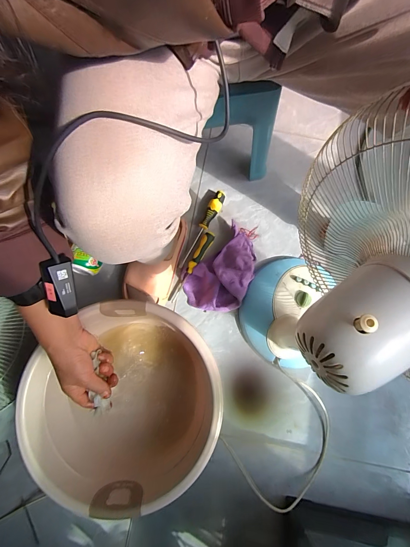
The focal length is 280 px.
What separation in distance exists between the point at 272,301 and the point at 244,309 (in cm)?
6.8

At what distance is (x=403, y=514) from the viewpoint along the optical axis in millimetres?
615

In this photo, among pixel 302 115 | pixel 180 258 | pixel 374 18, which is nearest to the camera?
pixel 374 18

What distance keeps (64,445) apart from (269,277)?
1.843 feet

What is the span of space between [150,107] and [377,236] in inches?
12.76

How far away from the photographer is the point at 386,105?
0.325 m

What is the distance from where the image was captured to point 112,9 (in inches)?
6.96

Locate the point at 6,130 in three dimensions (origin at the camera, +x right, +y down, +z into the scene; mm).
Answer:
(-179, -129, 248)

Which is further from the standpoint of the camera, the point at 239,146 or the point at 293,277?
the point at 239,146

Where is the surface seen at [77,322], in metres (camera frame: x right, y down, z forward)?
(-0.193, 0.074, 0.416)

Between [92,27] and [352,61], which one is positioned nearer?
[92,27]

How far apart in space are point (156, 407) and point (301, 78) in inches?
26.24

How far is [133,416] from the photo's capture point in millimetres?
615

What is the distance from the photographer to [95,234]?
0.784ft

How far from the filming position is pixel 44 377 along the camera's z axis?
1.806 ft

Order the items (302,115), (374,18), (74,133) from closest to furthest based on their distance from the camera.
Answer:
(74,133) → (374,18) → (302,115)

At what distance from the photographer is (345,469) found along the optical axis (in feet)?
2.044

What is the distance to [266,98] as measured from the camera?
51.4cm

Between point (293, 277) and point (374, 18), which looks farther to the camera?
point (293, 277)

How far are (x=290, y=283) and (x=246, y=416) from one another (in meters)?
0.328

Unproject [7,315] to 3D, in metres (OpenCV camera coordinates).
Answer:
(-0.475, 0.101, 0.663)

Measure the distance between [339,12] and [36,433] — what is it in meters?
0.765

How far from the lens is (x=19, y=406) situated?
1.668ft
